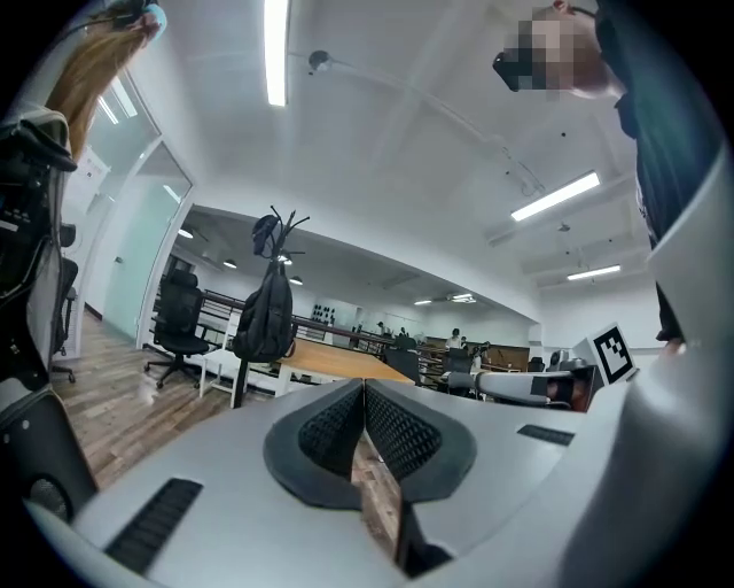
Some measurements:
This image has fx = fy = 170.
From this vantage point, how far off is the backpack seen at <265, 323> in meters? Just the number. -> 0.85
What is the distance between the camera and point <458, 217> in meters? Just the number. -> 3.11
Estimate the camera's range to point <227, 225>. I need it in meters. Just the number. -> 4.10
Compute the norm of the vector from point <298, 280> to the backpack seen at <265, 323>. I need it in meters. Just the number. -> 5.04
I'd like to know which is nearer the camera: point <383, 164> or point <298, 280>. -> point <383, 164>
